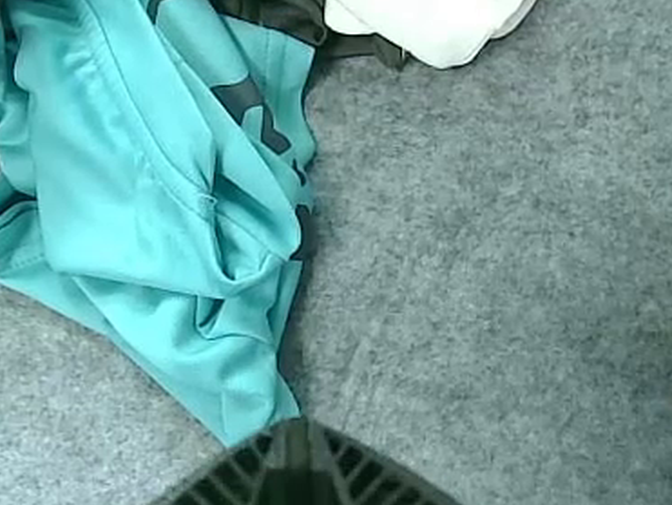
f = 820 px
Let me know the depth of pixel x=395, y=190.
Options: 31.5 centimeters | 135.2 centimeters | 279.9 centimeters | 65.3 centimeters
31.5 centimeters
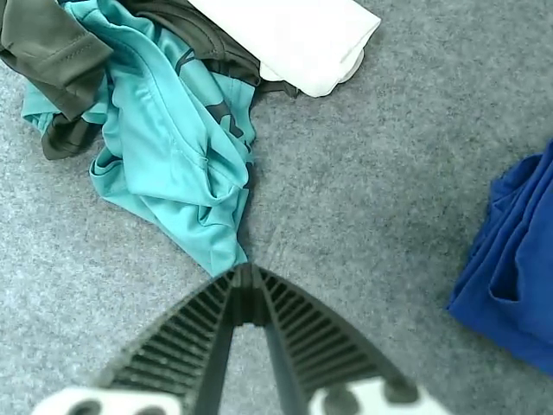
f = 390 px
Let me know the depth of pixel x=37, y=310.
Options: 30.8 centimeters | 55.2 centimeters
30.8 centimeters
